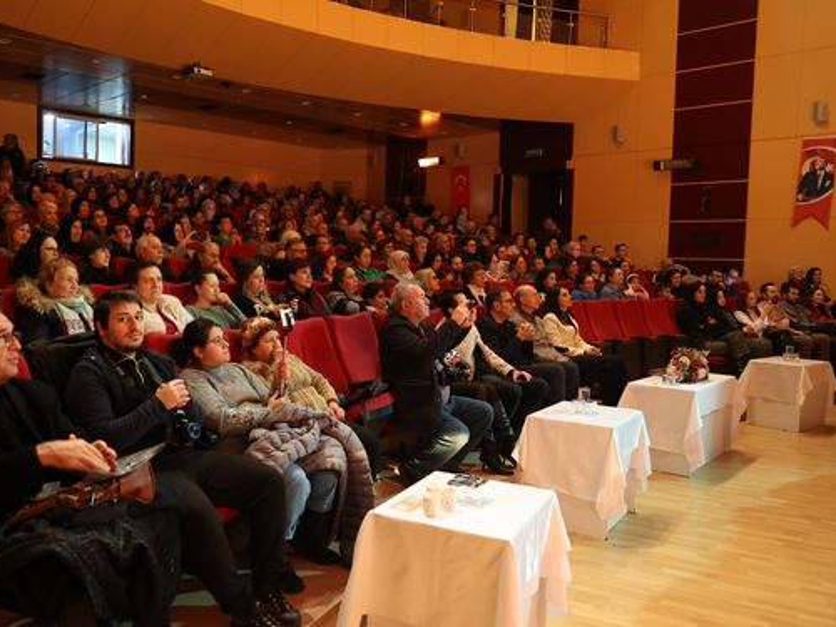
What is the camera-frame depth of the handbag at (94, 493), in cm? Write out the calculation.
Edge pixels: (16, 520), (153, 477)
Actual span parallel to the image plane ~ 35.2 cm
Span in pixels = sqrt((153 - 16)**2 + (520 - 477)**2) = 144 px
Focal length ~ 760 px
Depth = focal length * actual span / span in pixels = 760 * 35.2 / 144 = 185.8 cm
